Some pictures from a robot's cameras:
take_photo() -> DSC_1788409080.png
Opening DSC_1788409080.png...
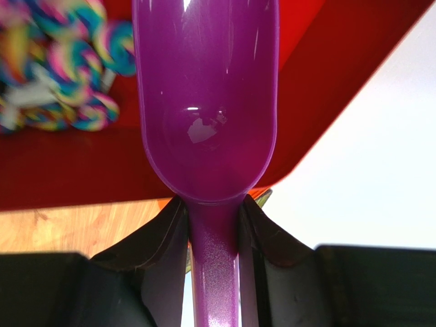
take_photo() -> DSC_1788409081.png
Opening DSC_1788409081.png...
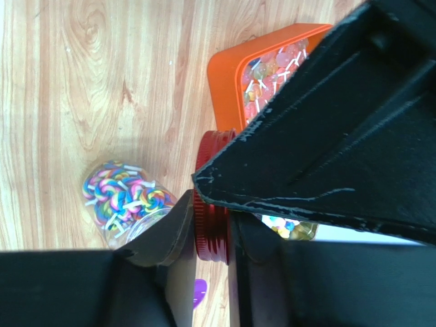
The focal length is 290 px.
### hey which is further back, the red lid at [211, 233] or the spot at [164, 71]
the spot at [164, 71]

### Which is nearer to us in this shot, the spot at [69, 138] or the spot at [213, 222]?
the spot at [213, 222]

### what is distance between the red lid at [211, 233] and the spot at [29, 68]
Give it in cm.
22.6 centimeters

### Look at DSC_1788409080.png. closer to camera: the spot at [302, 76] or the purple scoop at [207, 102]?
the purple scoop at [207, 102]

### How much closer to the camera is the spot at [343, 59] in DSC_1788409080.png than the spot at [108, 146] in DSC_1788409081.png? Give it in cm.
12.6 centimeters

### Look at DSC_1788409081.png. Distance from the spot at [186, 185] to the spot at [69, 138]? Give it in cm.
16.5 centimeters

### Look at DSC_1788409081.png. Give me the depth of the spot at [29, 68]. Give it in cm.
24.1 centimeters

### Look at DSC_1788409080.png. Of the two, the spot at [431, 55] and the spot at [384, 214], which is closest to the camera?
the spot at [431, 55]

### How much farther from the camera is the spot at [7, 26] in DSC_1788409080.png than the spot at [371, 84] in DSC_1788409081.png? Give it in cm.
4.6 centimeters

